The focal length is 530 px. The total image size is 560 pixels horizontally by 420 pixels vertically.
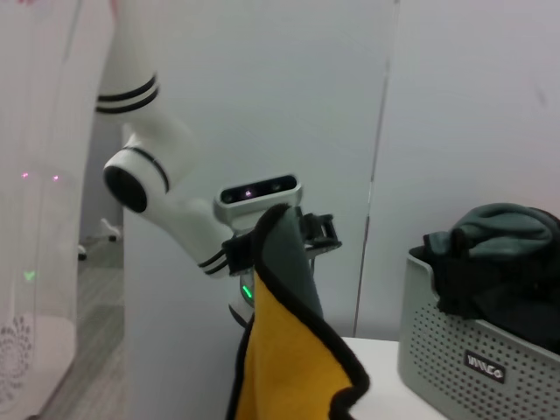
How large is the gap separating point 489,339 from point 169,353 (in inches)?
20.50

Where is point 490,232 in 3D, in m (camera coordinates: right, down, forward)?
(0.267, 0.027, 0.695)

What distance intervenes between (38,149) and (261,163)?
54.7cm

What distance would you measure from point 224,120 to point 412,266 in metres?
0.341

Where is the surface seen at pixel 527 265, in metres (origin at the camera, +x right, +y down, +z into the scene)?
(0.299, 0.067, 0.661)

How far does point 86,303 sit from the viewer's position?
7.349 ft

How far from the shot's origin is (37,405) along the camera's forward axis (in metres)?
0.297

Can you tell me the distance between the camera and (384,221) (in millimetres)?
852

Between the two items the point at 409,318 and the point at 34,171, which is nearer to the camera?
the point at 34,171

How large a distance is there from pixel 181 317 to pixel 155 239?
142 millimetres

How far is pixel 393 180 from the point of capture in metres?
0.828

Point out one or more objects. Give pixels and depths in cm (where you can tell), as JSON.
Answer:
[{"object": "storage box", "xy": [472, 359], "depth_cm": 63.6}, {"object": "towel", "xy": [289, 359]}]

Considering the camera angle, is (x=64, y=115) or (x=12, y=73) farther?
(x=64, y=115)

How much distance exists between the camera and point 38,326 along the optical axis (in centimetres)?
29.0

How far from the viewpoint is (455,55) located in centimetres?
77.3

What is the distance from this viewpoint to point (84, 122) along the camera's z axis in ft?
1.063

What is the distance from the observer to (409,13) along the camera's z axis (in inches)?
29.75
